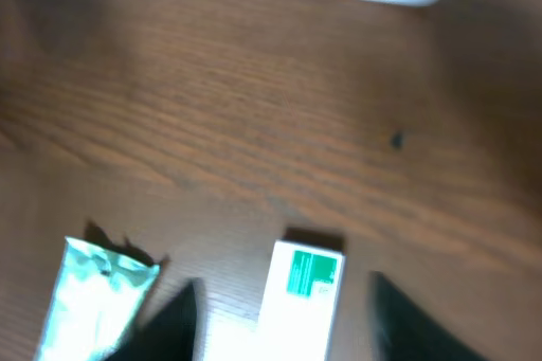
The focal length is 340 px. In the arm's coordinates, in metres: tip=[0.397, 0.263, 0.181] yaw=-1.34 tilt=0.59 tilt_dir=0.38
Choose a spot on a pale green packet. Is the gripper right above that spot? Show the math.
Pale green packet: pixel (104, 282)
Spot straight below the gripper: (301, 258)
Error right in the image ≈ -0.156 m
Error up in the image ≈ -0.022 m
Image right, in the arm's axes = (cos(yaw), sin(yaw)) = (cos(-1.34), sin(-1.34)) = (0.229, -0.973)
Image up, in the arm's axes = (-sin(yaw), cos(yaw)) = (0.973, 0.229)
Move = error right * image right + error up * image up = -0.156 * (0.229, -0.973) + (-0.022) * (0.973, 0.229) = (-0.057, 0.147) m
Goal = tip + move = (0.397, 0.263) + (-0.057, 0.147) = (0.340, 0.410) m
Distance to move = sqrt((-0.057)^2 + 0.147^2) = 0.158 m
Lined up (within 0.02 m)? 0.158 >= 0.02, so no
